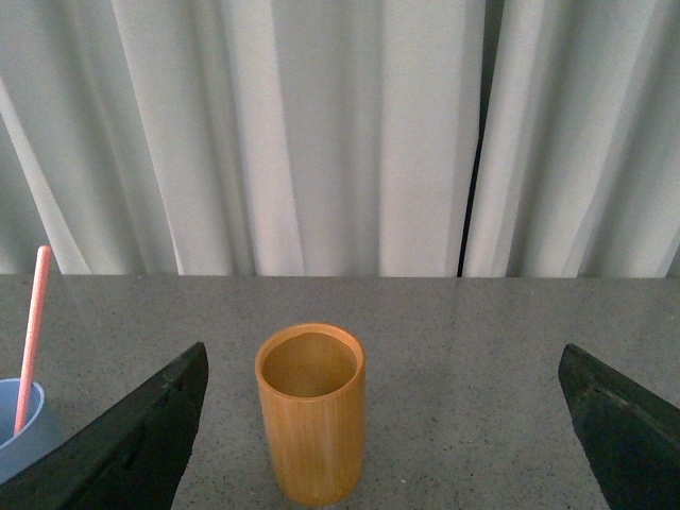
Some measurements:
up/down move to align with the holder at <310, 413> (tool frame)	down by 0.160 metres
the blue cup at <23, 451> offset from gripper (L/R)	left by 0.229 metres
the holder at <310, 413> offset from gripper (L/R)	left by 0.028 metres
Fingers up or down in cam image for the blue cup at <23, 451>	down
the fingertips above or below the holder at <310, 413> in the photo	above
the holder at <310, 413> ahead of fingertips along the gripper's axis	0.117 metres
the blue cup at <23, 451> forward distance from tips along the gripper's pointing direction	0.110 metres
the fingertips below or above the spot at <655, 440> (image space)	above
